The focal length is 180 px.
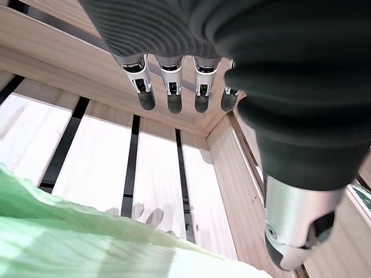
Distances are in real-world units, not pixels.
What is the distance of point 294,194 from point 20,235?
0.167 meters

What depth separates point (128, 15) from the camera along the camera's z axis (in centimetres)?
6.6

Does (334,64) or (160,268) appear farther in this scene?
(160,268)

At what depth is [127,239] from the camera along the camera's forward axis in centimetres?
15.0

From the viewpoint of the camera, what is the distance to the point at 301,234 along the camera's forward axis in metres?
0.079

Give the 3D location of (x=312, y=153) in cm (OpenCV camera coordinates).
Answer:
(4.1, 0.1, 6.1)

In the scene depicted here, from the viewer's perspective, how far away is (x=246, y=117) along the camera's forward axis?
6.7 centimetres

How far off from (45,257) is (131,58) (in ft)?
0.442

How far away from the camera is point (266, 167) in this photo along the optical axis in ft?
0.248

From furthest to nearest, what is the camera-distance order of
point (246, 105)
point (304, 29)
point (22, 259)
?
point (22, 259) → point (246, 105) → point (304, 29)

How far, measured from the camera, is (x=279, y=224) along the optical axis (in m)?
0.083

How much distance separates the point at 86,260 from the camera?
0.408 feet

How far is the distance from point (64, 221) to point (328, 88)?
0.567ft

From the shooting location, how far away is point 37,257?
0.115 m

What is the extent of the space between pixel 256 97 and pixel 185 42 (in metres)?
0.040

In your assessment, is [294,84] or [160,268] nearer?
[294,84]

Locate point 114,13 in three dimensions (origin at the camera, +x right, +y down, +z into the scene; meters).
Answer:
(-0.027, -0.049, 0.066)

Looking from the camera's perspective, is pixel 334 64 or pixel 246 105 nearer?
pixel 334 64

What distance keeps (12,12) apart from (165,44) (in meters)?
0.308

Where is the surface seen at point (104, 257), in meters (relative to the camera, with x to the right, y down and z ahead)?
(-0.061, 0.078, 0.131)

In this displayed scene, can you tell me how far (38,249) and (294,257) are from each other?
0.499ft

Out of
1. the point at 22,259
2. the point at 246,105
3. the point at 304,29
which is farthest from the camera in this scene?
the point at 22,259

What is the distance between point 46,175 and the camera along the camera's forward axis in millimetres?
211
